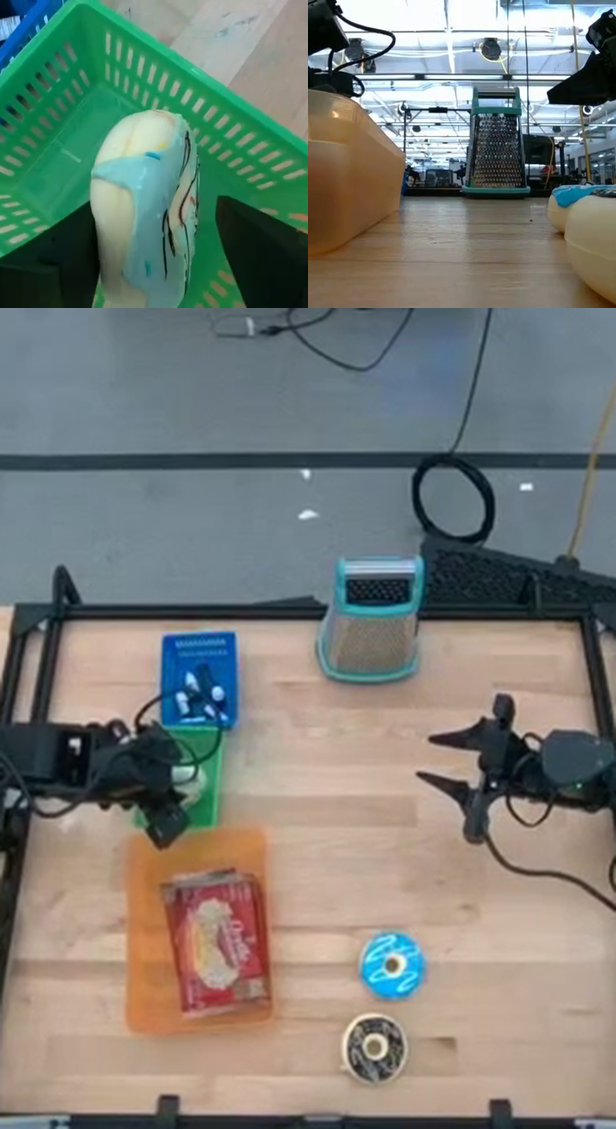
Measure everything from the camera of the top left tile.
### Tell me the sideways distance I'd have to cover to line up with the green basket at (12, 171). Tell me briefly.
From here, 8.0 cm left.

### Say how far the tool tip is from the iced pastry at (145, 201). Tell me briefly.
About 3.4 cm from the iced pastry at (145, 201).

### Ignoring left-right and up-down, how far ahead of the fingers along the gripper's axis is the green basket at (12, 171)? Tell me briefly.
The green basket at (12, 171): 4.9 cm.

